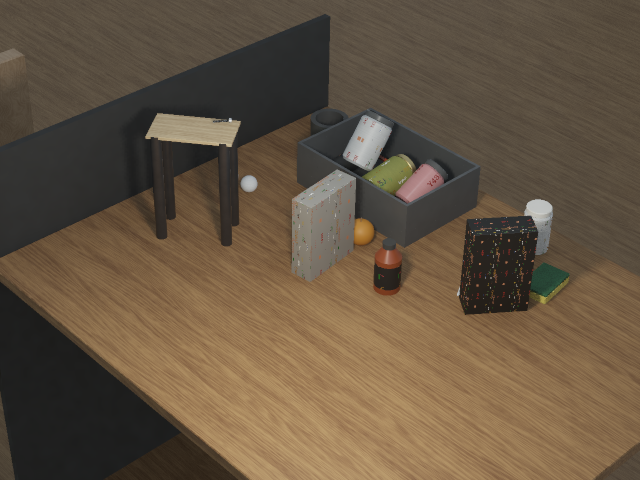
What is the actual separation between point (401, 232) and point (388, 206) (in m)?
0.069

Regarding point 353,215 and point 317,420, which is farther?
point 353,215

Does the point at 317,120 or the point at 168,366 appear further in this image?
the point at 317,120

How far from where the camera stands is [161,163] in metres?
3.042

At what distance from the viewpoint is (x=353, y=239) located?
122.71 inches

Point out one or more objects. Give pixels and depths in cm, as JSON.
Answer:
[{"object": "bottle", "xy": [387, 268], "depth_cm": 295.5}, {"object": "box", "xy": [323, 225], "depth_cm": 298.4}]

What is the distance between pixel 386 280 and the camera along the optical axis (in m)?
2.975

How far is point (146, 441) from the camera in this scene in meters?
3.804

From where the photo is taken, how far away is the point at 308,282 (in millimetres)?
3035

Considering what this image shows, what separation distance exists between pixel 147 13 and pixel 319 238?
340.4 centimetres

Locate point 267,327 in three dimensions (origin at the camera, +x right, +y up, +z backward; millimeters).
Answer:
(-115, -192, -2902)

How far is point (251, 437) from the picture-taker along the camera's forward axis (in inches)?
103.32

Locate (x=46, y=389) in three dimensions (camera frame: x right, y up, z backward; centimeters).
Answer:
(-70.8, -38.7, -341.4)

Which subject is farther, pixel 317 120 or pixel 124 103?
pixel 317 120

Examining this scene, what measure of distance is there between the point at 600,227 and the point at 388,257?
2038 millimetres

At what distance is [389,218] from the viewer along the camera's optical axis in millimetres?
3148

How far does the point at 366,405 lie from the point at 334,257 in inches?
19.00

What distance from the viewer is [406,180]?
10.716 ft
